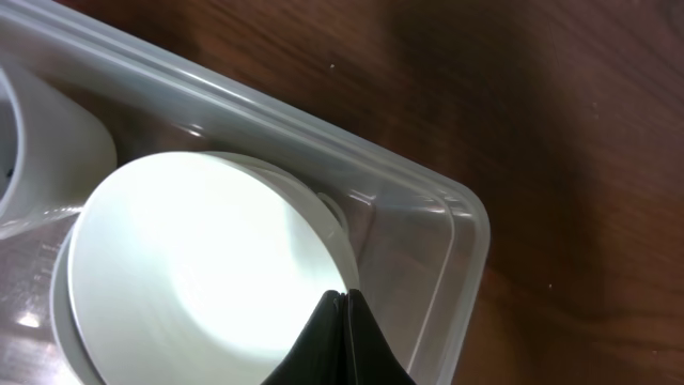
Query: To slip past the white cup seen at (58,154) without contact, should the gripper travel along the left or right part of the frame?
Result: right
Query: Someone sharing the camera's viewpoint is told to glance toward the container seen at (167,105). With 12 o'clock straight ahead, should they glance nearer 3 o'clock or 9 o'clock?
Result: 9 o'clock
